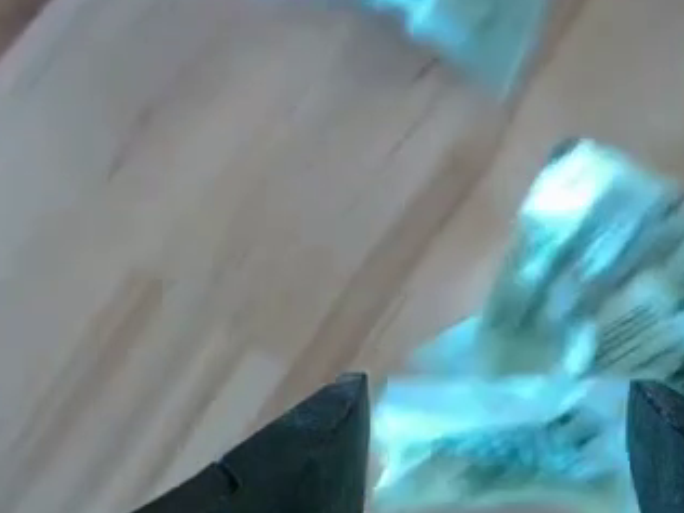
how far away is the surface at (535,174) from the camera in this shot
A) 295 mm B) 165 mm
B
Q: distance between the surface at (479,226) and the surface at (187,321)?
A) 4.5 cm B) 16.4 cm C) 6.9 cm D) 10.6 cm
C
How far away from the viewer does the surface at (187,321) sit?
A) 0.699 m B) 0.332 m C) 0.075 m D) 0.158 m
D
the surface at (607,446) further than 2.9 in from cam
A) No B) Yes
B
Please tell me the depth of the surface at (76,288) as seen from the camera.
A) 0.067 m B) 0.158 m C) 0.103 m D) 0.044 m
B
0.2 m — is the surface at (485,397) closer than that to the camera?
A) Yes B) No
A
